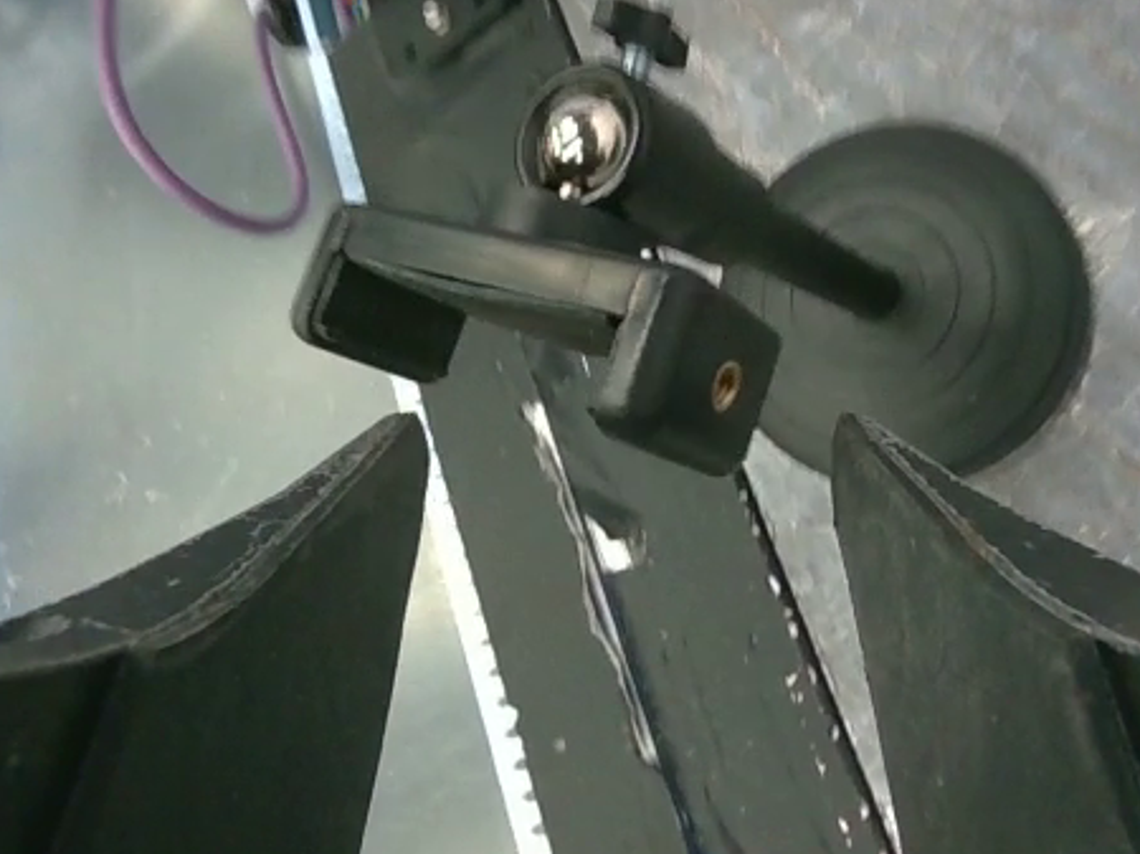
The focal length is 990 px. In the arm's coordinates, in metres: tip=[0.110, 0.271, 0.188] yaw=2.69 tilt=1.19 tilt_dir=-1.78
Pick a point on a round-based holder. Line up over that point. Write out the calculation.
Round-based holder: pixel (925, 300)
Spot straight below the gripper: (931, 498)
Offset right in the image ≈ 0.007 m
Offset up in the image ≈ 0.056 m
Image right, in the arm's axes = (cos(yaw), sin(yaw)) = (cos(2.69), sin(2.69)) = (-0.900, 0.436)
Image up, in the arm's axes = (-sin(yaw), cos(yaw)) = (-0.436, -0.900)
Move = offset right × image right + offset up × image up = 0.007 × (-0.900, 0.436) + 0.056 × (-0.436, -0.900) = (-0.031, -0.047) m
New position = tip + move = (0.110, 0.271) + (-0.031, -0.047) = (0.079, 0.224) m
Distance to move = √((-0.031)² + (-0.047)²) = 0.056 m
Lined up already (within 0.02 m)? 0.056 ≥ 0.02, so no
